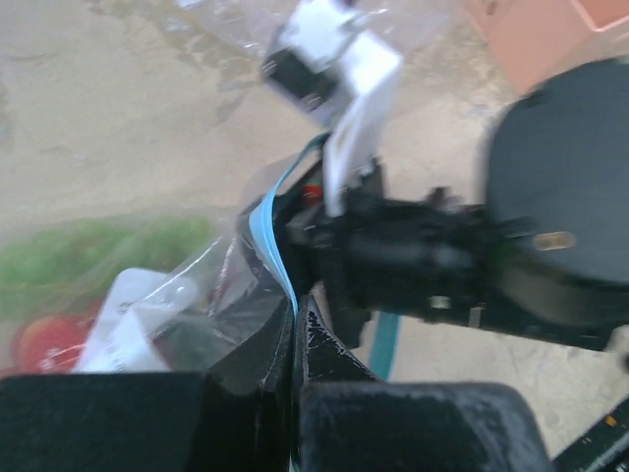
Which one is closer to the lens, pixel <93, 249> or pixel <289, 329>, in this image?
Pixel <289, 329>.
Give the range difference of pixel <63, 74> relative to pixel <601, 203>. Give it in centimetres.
Approximately 21.5 cm.
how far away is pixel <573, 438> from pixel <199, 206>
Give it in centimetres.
Approximately 35.2 cm.
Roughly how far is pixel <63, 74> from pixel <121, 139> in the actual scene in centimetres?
Approximately 7.0 cm.
